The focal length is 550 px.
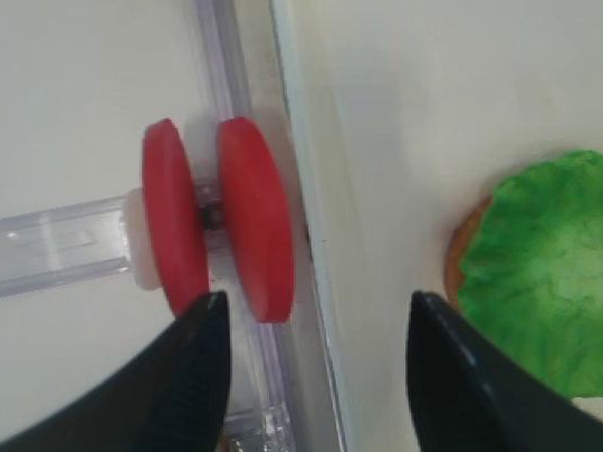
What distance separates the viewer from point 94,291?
259 mm

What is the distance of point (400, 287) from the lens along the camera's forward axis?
27.2cm

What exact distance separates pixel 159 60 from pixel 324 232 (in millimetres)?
110

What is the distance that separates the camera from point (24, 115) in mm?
245

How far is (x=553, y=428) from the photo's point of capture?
70 millimetres

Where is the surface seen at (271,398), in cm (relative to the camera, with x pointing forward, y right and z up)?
(27.5, -1.4, -8.4)

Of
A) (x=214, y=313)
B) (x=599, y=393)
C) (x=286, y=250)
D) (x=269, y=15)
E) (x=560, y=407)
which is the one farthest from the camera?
(x=599, y=393)

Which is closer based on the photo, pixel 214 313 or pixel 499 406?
pixel 499 406

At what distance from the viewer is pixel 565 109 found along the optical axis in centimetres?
26.4

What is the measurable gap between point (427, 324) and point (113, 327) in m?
0.197

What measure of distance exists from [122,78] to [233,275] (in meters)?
0.104

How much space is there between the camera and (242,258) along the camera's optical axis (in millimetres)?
212

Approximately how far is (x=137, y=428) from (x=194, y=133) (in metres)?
0.196

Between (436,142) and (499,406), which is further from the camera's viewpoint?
(436,142)

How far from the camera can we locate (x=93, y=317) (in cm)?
26.1

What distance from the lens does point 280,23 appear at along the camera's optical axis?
0.247 meters

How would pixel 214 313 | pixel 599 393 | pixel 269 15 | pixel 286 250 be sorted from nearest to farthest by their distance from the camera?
pixel 214 313
pixel 286 250
pixel 269 15
pixel 599 393

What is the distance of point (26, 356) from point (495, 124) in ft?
0.807

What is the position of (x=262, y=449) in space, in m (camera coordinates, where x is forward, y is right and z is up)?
(0.277, -0.019, -0.108)

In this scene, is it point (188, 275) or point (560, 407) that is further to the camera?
point (188, 275)

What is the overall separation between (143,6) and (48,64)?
0.049 metres

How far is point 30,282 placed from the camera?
0.256m

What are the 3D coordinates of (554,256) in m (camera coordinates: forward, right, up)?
(0.256, 0.118, -0.014)
